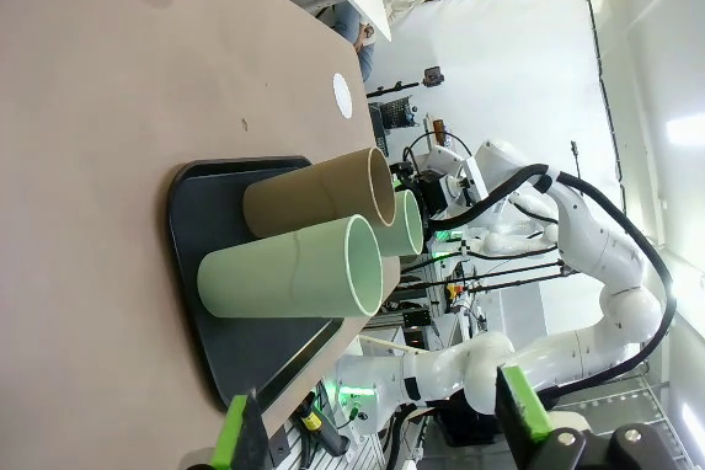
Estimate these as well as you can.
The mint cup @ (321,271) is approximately 2.8 in in width.
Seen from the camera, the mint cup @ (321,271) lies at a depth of 13.3 in.
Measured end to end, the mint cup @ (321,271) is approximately 6.7 in.
